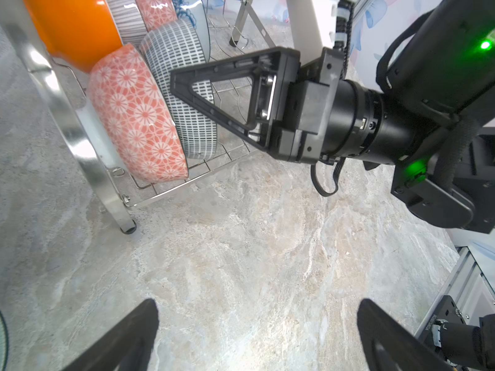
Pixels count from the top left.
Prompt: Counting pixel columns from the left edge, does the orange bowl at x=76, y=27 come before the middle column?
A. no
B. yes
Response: B

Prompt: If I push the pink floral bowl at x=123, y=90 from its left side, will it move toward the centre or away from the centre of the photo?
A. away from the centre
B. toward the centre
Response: B

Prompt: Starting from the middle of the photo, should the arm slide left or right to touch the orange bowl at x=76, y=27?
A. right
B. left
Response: B

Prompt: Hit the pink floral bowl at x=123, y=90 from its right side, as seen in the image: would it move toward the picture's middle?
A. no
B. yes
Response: A

